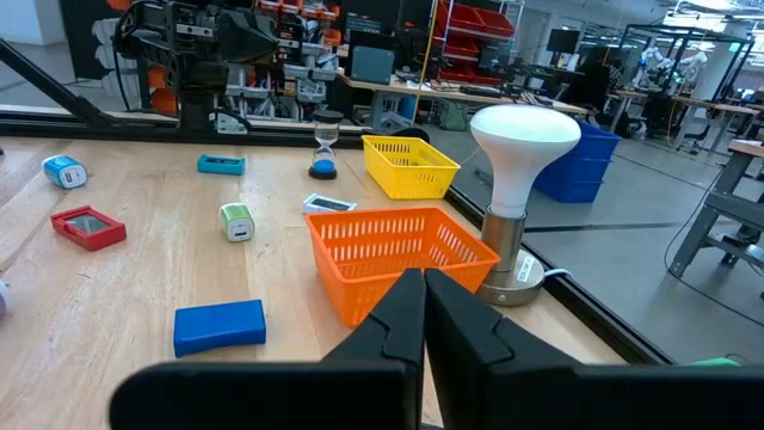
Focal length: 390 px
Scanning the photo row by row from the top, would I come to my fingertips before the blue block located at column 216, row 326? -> Yes.
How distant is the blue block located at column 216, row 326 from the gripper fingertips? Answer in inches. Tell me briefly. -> 8.6 inches.
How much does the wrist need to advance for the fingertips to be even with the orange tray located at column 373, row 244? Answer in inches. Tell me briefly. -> Around 10.5 inches forward.
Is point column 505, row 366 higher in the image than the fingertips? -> No.
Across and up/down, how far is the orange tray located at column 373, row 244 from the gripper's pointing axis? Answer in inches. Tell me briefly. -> The gripper should go 0.8 inches left and 4.4 inches down.
